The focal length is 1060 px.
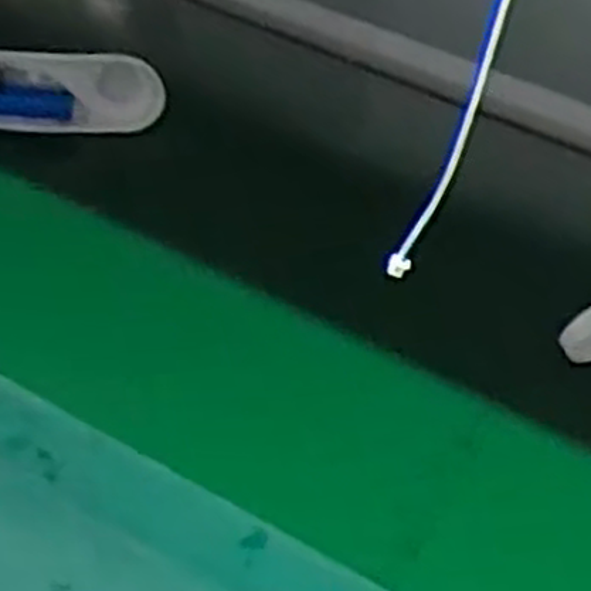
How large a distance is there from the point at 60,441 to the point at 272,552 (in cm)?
11.5

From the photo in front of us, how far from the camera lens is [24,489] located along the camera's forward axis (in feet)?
1.545

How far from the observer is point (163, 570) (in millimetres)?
445

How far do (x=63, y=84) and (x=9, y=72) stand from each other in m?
0.035

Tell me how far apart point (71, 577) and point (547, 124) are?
18.84 inches

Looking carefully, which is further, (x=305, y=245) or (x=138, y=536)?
(x=305, y=245)

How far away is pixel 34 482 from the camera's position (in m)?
0.473

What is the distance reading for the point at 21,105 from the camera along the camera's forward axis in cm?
69.1

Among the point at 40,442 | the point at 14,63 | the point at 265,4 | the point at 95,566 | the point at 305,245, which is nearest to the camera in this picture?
the point at 95,566

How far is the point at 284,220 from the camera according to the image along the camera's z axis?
1146mm

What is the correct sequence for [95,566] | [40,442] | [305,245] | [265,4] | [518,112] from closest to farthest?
[95,566] → [40,442] → [518,112] → [265,4] → [305,245]

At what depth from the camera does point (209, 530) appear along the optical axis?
45.9 cm

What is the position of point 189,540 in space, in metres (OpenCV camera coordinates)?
(-0.046, 0.105, 0.456)

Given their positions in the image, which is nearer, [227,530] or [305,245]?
[227,530]

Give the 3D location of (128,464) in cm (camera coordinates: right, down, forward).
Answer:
(-7.6, 7.7, 48.2)

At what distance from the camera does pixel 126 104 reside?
698 millimetres

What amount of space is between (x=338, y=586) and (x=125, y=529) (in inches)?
3.72

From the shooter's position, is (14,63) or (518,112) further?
(518,112)

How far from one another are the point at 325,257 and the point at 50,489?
70.5 centimetres

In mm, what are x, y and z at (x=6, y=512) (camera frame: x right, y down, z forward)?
(-126, 95, 462)

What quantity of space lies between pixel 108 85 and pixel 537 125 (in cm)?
30.3

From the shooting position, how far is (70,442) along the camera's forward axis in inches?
19.26

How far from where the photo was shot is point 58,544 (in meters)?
0.452
